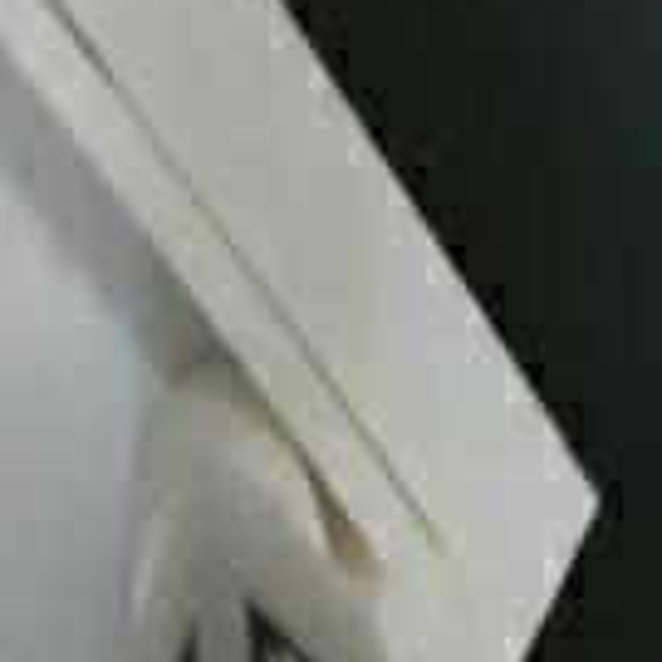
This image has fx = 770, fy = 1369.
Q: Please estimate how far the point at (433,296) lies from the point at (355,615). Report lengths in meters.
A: A string stretched from the point at (433,296) to the point at (355,615) would measure 0.033 m.
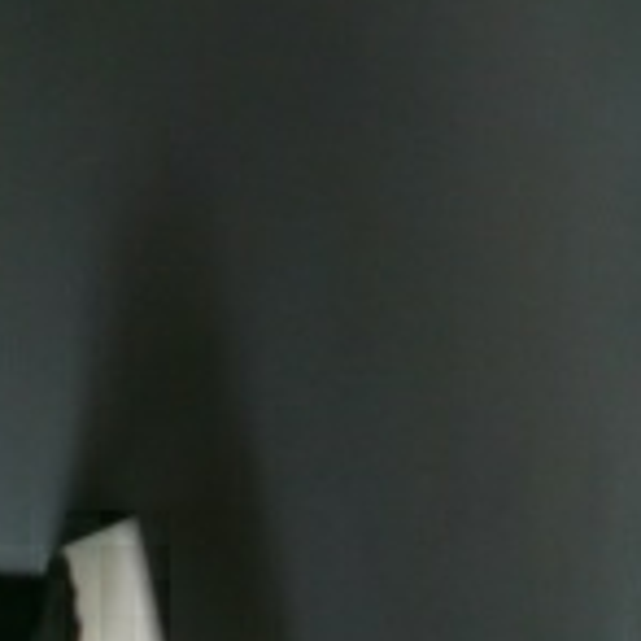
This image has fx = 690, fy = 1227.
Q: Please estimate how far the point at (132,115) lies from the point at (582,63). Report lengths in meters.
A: A string stretched from the point at (132,115) to the point at (582,63) would measure 0.105 m.
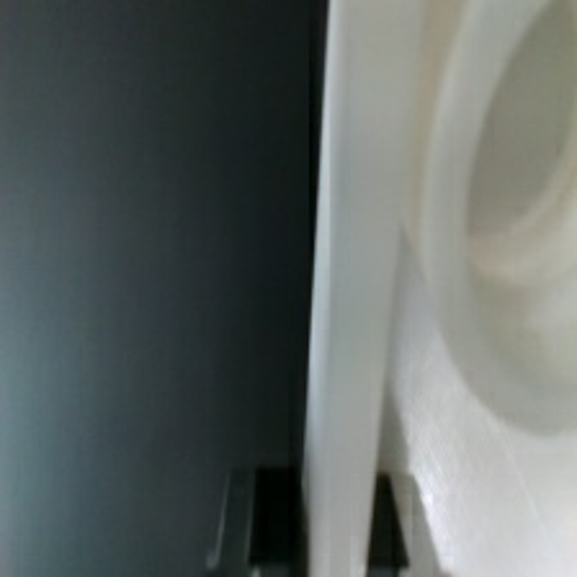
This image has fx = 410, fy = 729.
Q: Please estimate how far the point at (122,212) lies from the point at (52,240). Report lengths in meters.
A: A string stretched from the point at (122,212) to the point at (52,240) would measure 0.019 m.
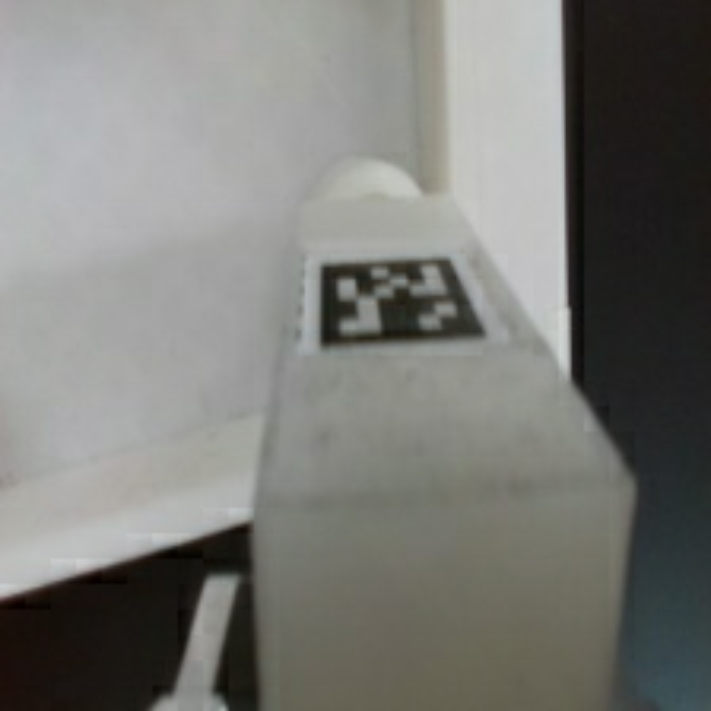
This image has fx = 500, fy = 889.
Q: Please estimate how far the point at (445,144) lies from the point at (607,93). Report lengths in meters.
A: A string stretched from the point at (445,144) to the point at (607,93) would measure 0.062 m.
